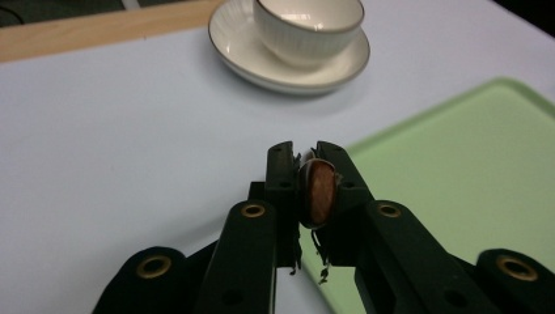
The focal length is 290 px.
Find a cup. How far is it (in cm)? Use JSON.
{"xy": [309, 29], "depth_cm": 25.0}
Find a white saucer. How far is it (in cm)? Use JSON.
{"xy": [248, 56], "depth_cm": 32.0}
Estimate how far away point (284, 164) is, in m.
0.098
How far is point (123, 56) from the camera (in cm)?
30.2
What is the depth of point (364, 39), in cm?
32.5
